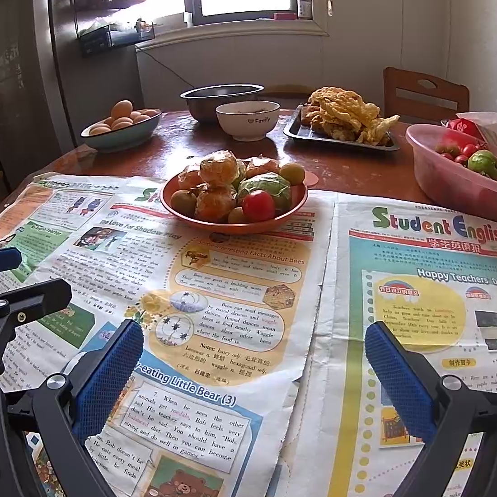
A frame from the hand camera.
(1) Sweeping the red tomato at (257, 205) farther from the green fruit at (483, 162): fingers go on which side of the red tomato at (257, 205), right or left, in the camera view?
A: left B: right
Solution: B
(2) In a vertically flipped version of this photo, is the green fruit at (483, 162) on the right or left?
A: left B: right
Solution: B
